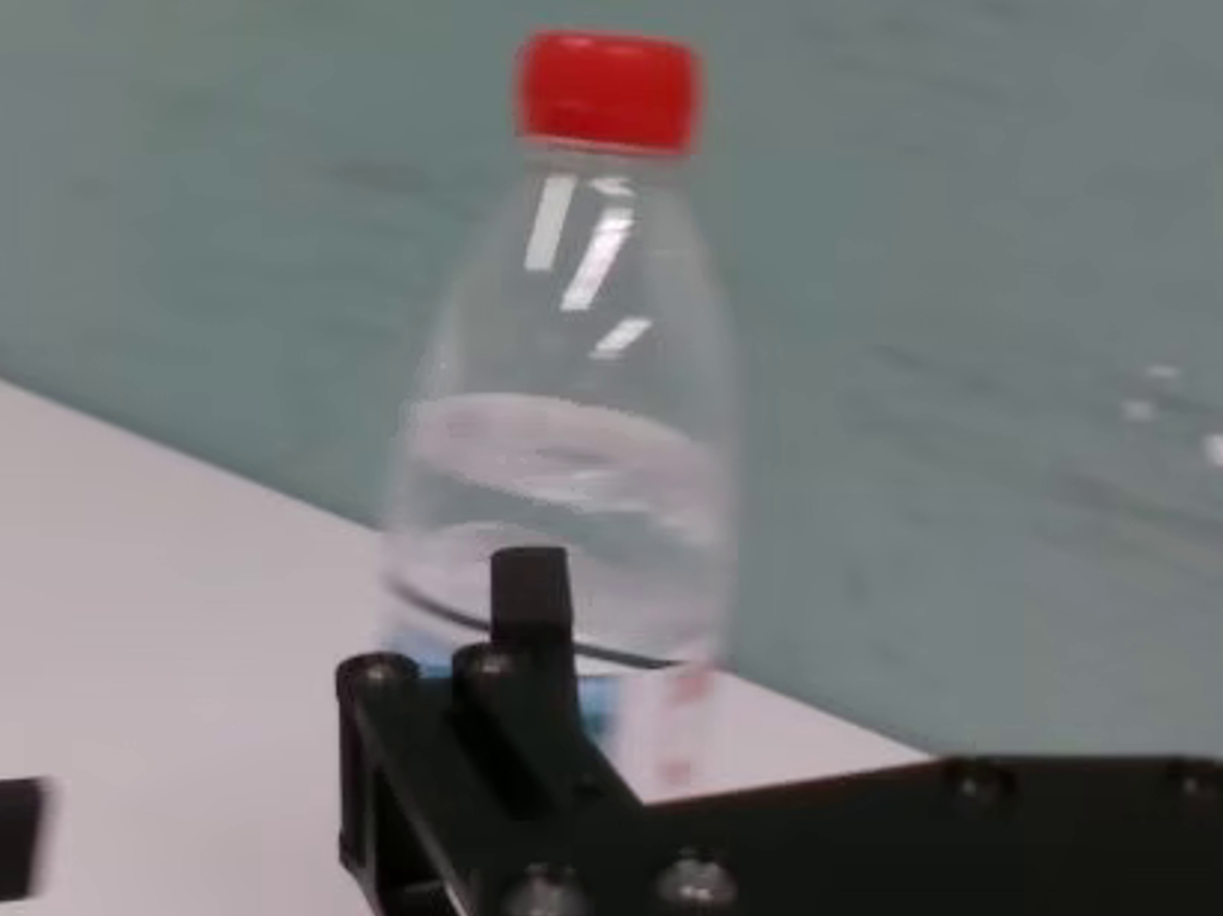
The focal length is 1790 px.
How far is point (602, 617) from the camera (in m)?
0.300
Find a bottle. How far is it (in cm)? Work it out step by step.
Location: (575, 402)
Edge pixels: (418, 380), (735, 430)
Size in the image = √((735 - 418)² + (430 - 380)²) = 321 px
Real size ≈ 5.7 cm
Depth = focal length × real size / size in the image = 1790 × 5.7 / 321 = 31.8 cm
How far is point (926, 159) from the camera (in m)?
0.572
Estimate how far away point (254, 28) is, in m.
0.757
